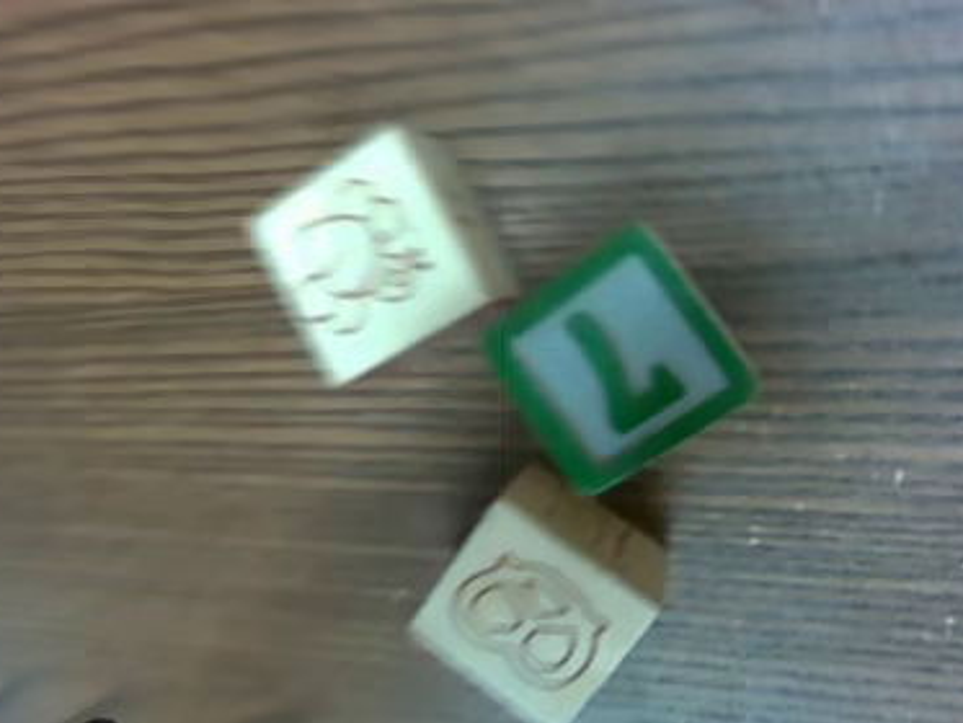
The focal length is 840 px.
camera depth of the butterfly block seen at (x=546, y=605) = 130 millimetres
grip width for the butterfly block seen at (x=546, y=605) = 30 millimetres
